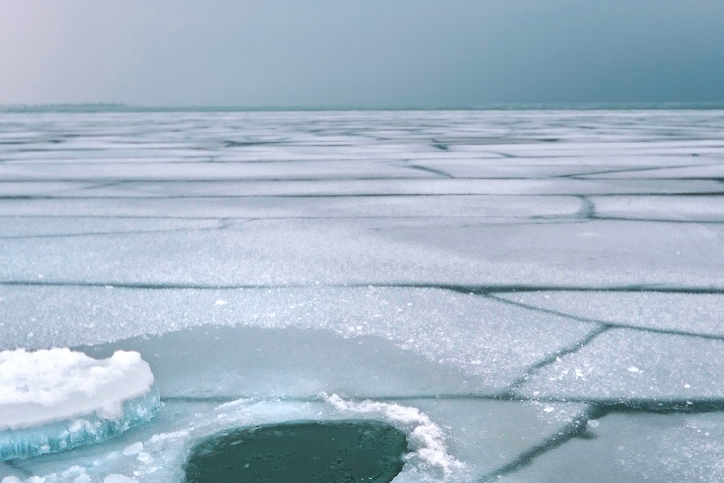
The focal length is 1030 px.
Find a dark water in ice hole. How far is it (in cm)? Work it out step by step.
Pixel: (295, 466)
Opposite edges: (187, 478), (405, 451)
Size in the image = sqrt((405 - 187)^2 + (478 - 451)^2) = 220 px
True size: about 96.3 cm
Distance = focal length * true size / size in the image = 1030 * 96.3 / 220 = 450.9 cm
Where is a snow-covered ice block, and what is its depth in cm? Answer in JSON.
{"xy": [46, 402], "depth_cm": 471.4}
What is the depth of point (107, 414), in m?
4.79
